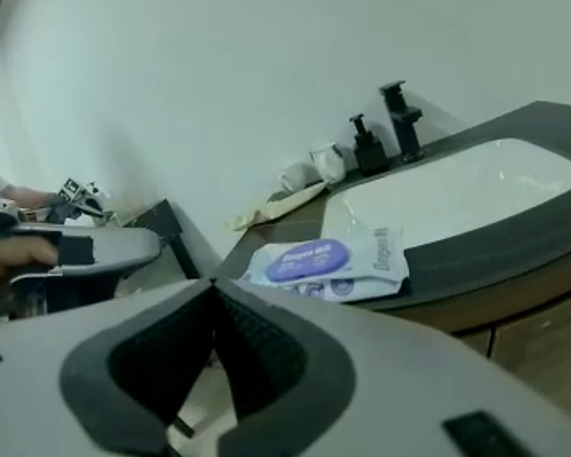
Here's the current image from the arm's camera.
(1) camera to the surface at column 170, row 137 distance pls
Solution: 72.9 centimetres or so.
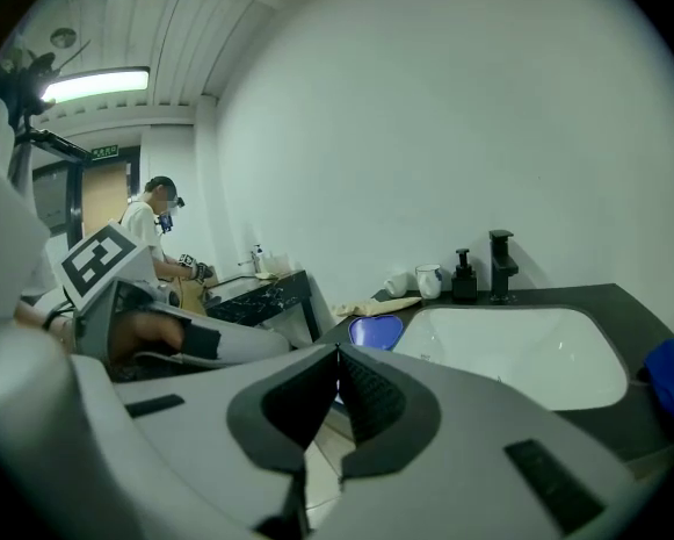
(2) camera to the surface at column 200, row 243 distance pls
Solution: 143.0 centimetres or so.
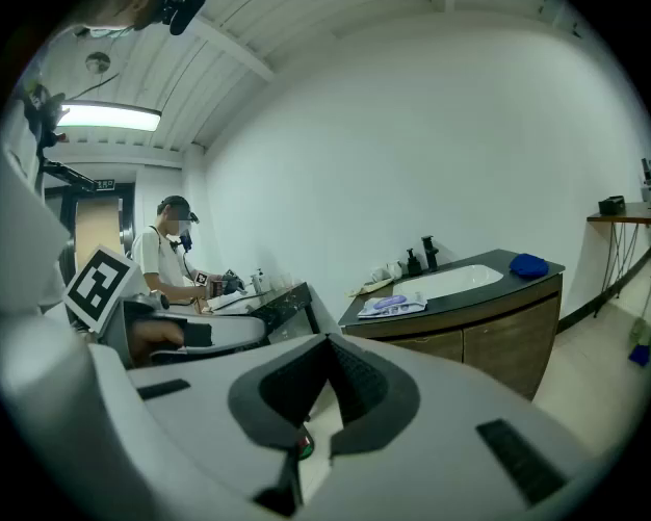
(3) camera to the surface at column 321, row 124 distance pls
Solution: 88.5 centimetres or so.
